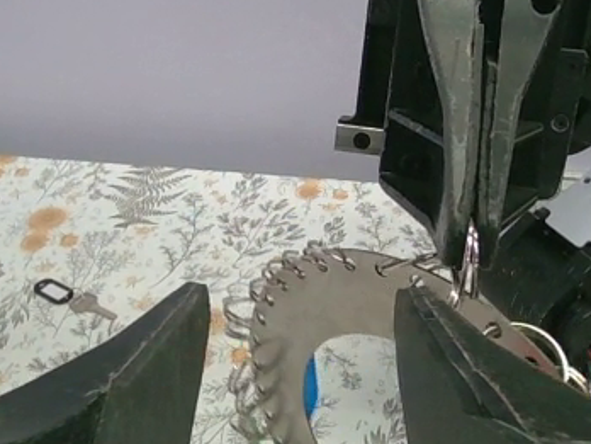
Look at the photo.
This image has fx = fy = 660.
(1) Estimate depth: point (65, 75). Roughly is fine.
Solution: 846 mm.
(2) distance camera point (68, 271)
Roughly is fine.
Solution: 691 mm.
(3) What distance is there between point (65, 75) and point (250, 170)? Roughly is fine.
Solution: 264 mm.
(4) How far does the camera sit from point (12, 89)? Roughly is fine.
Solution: 874 mm.
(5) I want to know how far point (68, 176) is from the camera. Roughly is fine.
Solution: 835 mm.
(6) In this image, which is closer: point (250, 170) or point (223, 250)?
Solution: Point (223, 250).
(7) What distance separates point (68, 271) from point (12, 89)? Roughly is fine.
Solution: 321 mm.
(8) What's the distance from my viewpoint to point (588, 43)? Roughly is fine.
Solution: 217 mm.
